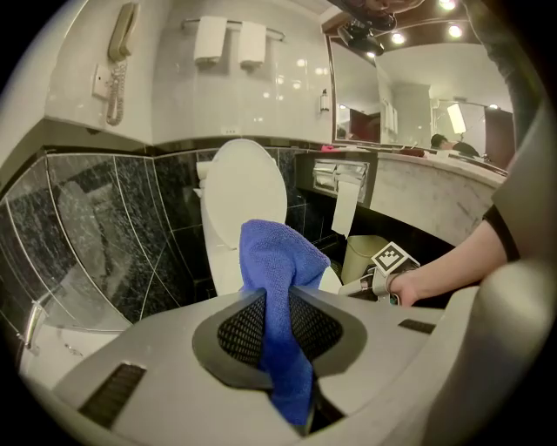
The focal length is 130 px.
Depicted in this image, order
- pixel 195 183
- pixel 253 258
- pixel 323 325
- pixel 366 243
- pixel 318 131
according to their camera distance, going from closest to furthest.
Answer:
pixel 323 325
pixel 253 258
pixel 195 183
pixel 366 243
pixel 318 131

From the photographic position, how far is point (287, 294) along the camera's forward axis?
97 mm

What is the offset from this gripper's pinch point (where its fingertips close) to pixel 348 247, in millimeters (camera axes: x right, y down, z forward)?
(440, 107, 632)

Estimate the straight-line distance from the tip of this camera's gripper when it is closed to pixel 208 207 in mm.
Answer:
462

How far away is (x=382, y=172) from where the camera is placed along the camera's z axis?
15.34 inches

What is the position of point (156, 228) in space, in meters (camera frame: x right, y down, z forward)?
(-0.522, 0.030, 0.458)

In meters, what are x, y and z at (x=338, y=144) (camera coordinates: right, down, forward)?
(0.491, -0.603, 0.878)

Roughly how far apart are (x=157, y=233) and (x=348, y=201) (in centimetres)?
84.8

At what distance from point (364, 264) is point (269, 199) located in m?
0.623

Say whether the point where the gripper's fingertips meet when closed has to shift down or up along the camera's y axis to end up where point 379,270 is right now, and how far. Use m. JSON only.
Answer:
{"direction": "down", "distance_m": 0.051}

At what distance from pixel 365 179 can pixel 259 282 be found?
562 millimetres

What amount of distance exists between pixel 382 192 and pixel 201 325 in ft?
1.935

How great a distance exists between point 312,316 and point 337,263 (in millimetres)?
1062

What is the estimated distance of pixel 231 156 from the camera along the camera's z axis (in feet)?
1.585

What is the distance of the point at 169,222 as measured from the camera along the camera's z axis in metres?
0.621

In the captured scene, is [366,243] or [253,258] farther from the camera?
[366,243]

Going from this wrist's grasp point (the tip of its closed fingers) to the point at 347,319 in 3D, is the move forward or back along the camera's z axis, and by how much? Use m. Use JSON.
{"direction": "back", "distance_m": 0.058}

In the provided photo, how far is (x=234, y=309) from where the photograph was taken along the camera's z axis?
6.5cm

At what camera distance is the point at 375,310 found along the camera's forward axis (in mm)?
51

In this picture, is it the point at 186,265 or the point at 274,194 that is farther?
the point at 186,265

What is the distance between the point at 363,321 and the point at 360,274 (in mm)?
813

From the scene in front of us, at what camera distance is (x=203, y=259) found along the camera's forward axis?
800 millimetres

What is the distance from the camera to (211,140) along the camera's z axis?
0.574m

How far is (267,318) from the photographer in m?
0.092

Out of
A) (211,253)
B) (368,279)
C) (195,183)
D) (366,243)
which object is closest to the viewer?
(368,279)

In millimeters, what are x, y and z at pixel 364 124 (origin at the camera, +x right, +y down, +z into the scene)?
(684, -756, 764)

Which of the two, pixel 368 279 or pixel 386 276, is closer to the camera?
pixel 386 276
